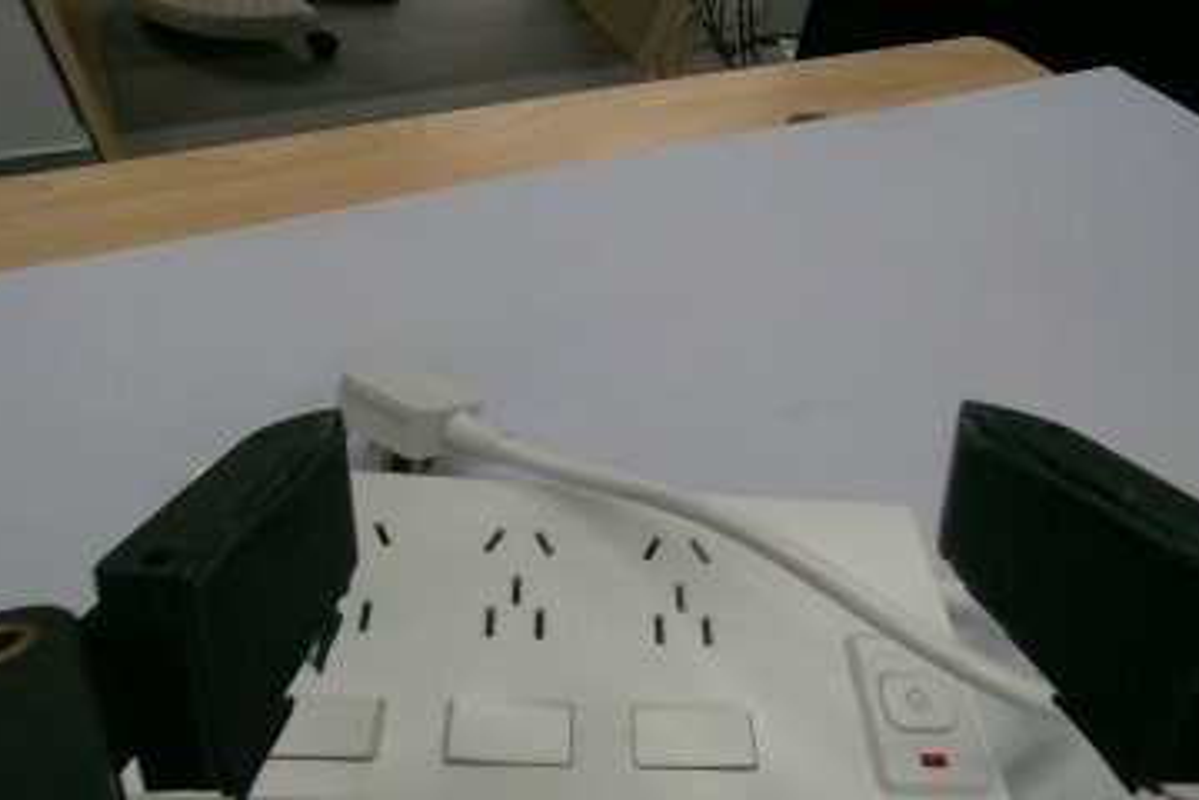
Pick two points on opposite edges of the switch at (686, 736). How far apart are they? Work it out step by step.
Actual size: about 2.9 cm
Endpoints: (634, 736), (754, 736)
Size in the image = 754 - 634 = 120 px
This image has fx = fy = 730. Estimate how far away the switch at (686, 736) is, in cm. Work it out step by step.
Distance from the camera = focal length * actual size / size in the image = 730 * 2.9 / 120 = 17.6 cm
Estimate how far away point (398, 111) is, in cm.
153.8
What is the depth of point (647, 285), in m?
0.31
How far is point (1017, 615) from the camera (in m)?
0.08
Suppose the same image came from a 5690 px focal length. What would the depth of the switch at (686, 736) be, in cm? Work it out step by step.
Distance from the camera = focal length * actual size / size in the image = 5690 * 2.9 / 120 = 137.5 cm
